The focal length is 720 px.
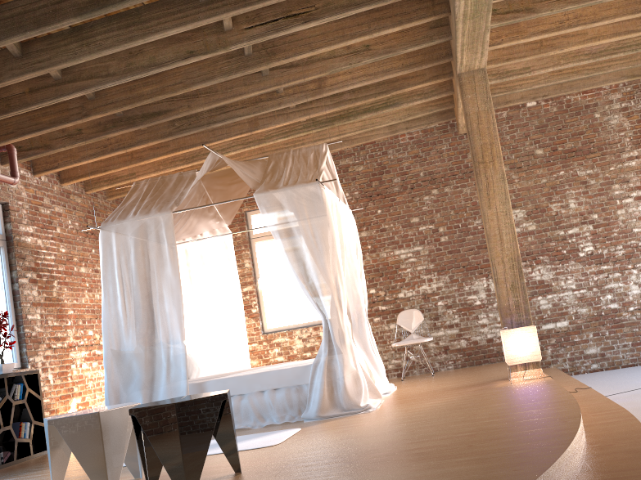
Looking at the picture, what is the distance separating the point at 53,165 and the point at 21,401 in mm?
2848

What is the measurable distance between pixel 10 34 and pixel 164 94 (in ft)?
5.94

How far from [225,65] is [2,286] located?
10.9 feet

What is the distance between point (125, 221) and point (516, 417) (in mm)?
4148

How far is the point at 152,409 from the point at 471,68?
4.98 meters

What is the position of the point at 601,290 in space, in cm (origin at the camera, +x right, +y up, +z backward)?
(367, -66, -937)

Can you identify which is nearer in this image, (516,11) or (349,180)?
(516,11)

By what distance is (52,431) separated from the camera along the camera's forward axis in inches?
175

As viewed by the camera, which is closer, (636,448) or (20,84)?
(636,448)

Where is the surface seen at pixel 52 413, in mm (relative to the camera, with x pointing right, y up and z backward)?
(-2936, -1911, -7899)

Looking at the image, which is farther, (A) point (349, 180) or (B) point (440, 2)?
(A) point (349, 180)

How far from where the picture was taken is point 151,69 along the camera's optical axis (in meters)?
6.36

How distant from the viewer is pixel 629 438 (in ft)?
13.5

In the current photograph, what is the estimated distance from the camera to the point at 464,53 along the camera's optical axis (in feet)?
22.5

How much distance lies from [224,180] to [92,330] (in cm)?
277

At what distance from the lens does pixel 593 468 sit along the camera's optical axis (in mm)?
3546

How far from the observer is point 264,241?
10438mm

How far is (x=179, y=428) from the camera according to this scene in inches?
147

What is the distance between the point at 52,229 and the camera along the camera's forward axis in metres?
8.65

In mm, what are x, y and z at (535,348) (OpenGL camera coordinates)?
(1995, -1007, -6609)

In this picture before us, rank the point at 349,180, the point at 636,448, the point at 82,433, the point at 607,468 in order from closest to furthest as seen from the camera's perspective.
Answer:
the point at 607,468
the point at 636,448
the point at 82,433
the point at 349,180

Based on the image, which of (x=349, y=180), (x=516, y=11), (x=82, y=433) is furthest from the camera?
(x=349, y=180)

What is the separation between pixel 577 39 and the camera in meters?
7.98
